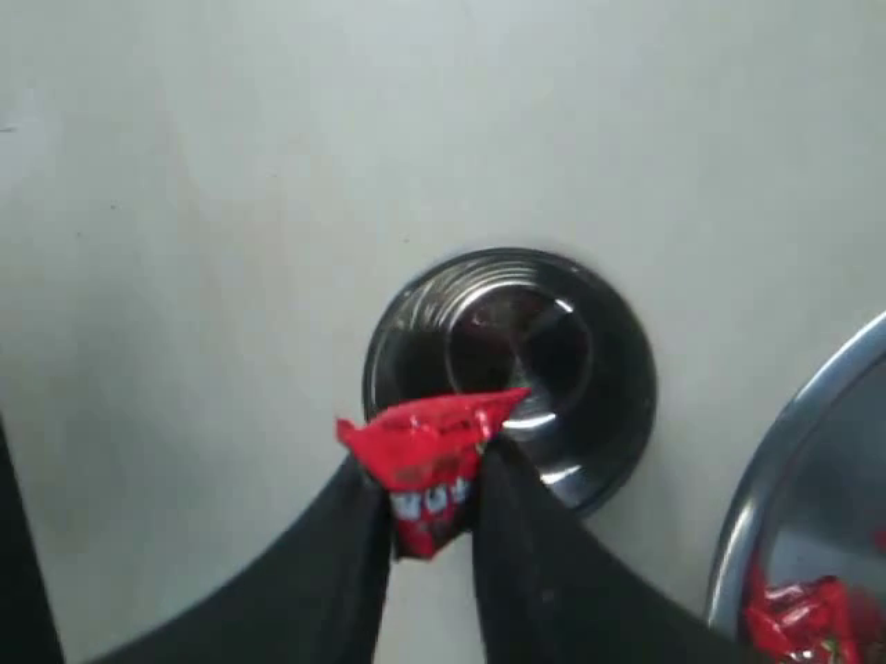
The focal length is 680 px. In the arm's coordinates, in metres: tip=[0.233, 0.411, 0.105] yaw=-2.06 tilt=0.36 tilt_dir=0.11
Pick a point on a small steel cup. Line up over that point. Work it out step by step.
Small steel cup: pixel (554, 347)
Where the gripper would land: (438, 484)
Offset right in the picture ≈ 0.016 m
Offset up in the picture ≈ 0.012 m
Picture right, in the arm's axes = (cos(yaw), sin(yaw)) = (cos(-2.06), sin(-2.06)) = (-0.470, -0.883)
Picture up, in the arm's axes = (-sin(yaw), cos(yaw)) = (0.883, -0.470)
Move = offset right * picture right + offset up * picture up = 0.016 * (-0.470, -0.883) + 0.012 * (0.883, -0.470) = (0.003, -0.020) m
Goal = tip + move = (0.233, 0.411) + (0.003, -0.020) = (0.236, 0.391) m
Distance to move = sqrt(0.003^2 + (-0.020)^2) = 0.02022 m
Lined up before the move (within 0.02 m)? 0.02022 >= 0.02, so no
